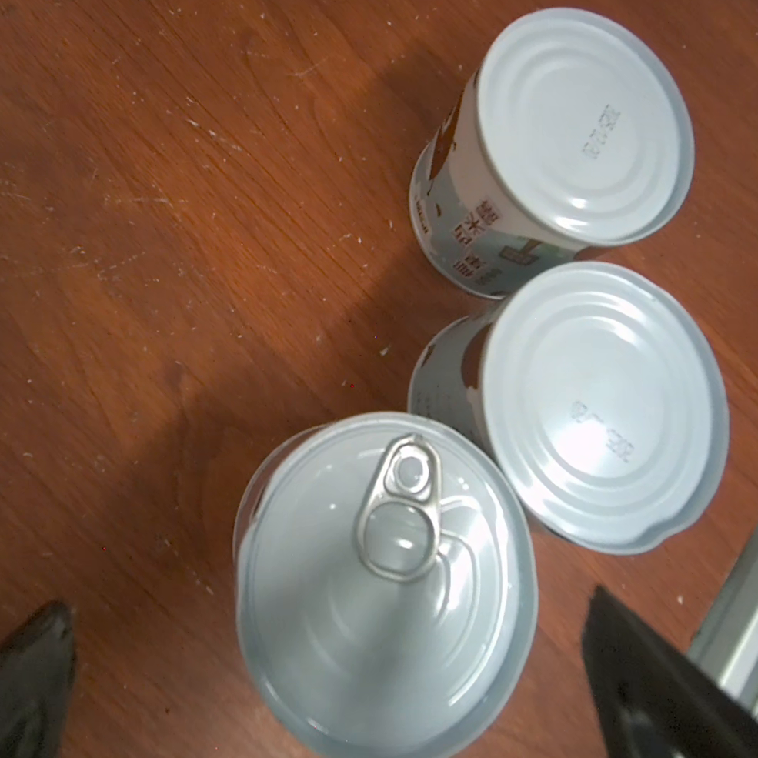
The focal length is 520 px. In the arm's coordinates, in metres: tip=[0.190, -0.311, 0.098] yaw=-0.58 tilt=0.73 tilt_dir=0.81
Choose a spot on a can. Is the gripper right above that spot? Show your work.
Can: pixel (552, 174)
Spot straight below the gripper: (307, 592)
Error right in the image ≈ 0.073 m
Error up in the image ≈ 0.106 m
Image right, in the arm's axes = (cos(yaw), sin(yaw)) = (cos(-0.58), sin(-0.58)) = (0.836, -0.548)
Image up, in the arm's axes = (-sin(yaw), cos(yaw)) = (0.548, 0.836)
Move = error right * image right + error up * image up = 0.073 * (0.836, -0.548) + 0.106 * (0.548, 0.836) = (0.119, 0.049) m
New position = tip + move = (0.190, -0.311) + (0.119, 0.049) = (0.309, -0.262) m
Length of the move = sqrt(0.119^2 + 0.049^2) = 0.129 m
Lined up (within 0.02 m)? 0.129 >= 0.02, so no
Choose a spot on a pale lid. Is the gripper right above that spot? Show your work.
Pale lid: pixel (583, 112)
Spot straight below the gripper: (307, 592)
Error right in the image ≈ 0.086 m
Error up in the image ≈ 0.127 m
Image right, in the arm's axes = (cos(yaw), sin(yaw)) = (cos(-0.58), sin(-0.58)) = (0.836, -0.548)
Image up, in the arm's axes = (-sin(yaw), cos(yaw)) = (0.548, 0.836)
Move = error right * image right + error up * image up = 0.086 * (0.836, -0.548) + 0.127 * (0.548, 0.836) = (0.141, 0.059) m
New position = tip + move = (0.190, -0.311) + (0.141, 0.059) = (0.331, -0.252) m
Length of the move = sqrt(0.141^2 + 0.059^2) = 0.153 m
Lined up (within 0.02 m)? 0.153 >= 0.02, so no
